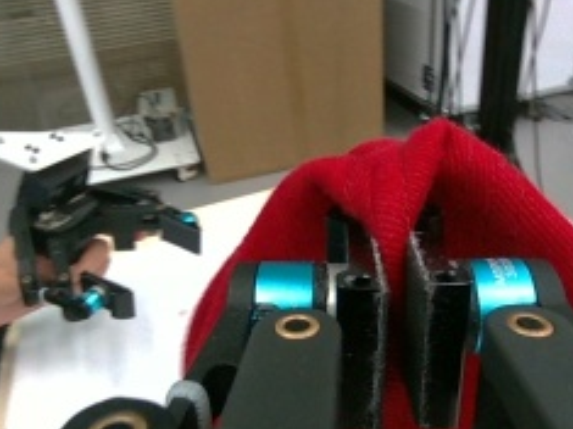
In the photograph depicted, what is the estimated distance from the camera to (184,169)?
80.98 inches

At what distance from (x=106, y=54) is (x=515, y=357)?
2394 mm

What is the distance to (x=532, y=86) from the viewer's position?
2.333 metres

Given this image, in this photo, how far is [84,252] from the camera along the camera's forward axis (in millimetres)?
406

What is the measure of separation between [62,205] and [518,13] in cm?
123.3

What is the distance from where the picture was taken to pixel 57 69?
91.38 inches

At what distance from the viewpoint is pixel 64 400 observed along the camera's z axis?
0.421 meters

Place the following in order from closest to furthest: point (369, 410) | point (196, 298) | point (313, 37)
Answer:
point (369, 410)
point (196, 298)
point (313, 37)

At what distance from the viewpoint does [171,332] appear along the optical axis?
1.548ft

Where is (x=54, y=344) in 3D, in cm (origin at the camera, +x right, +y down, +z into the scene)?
(-20.3, 11.5, 47.6)

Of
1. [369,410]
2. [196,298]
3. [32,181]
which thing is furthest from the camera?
[196,298]

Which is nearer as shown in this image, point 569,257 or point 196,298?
point 569,257

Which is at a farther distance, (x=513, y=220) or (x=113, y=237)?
(x=113, y=237)

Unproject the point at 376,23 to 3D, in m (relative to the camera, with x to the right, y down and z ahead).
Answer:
(0.330, -0.695, 1.911)

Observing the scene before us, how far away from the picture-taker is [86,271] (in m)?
0.380

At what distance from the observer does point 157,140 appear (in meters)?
2.227

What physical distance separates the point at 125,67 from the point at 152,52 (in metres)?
0.128

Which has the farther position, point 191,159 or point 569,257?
point 191,159

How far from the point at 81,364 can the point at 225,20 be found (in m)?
1.520

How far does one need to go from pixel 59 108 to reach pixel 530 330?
8.510 ft

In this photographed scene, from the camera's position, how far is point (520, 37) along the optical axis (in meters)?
1.314

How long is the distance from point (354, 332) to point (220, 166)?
6.423ft

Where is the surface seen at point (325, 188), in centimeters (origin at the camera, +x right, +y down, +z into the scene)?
(0.8, -0.5, 10.1)
